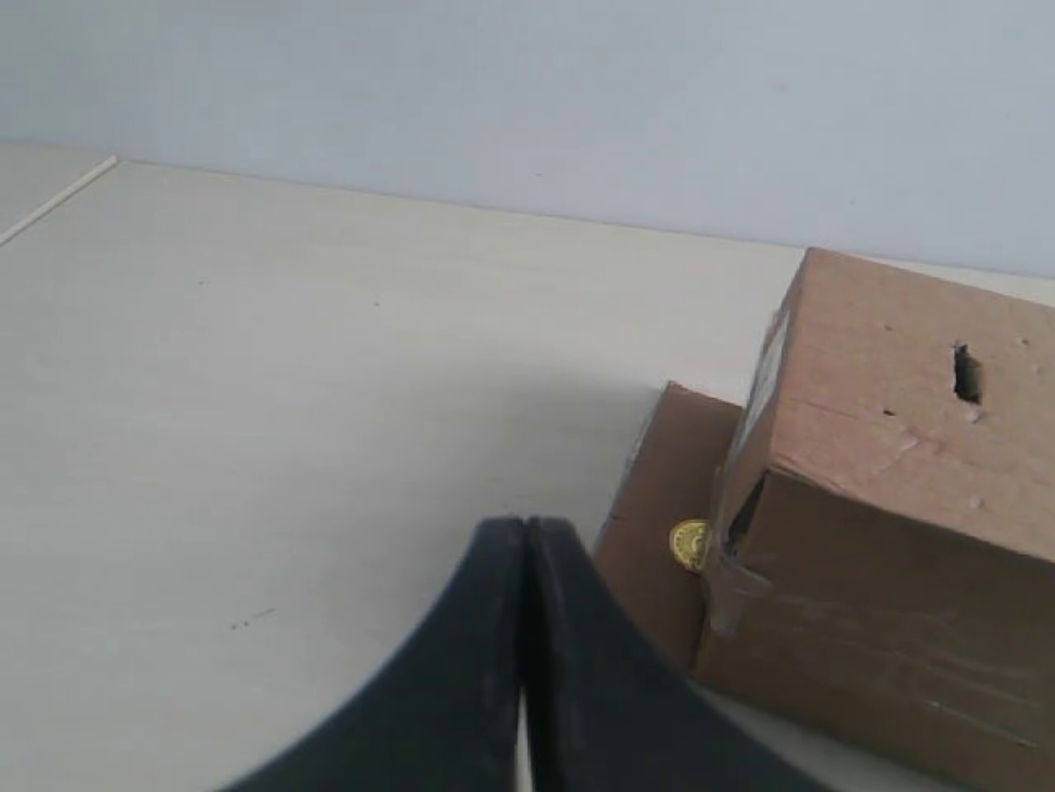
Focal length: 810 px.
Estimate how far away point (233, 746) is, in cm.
28.5
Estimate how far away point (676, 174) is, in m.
0.66
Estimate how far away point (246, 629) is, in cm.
32.4
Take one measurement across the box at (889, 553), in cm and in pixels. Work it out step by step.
Physical span ≈ 21.5 cm
Endpoints: (872, 748), (914, 273)
Span in the image = √((914 − 872)² + (748 − 273)²) = 477 px
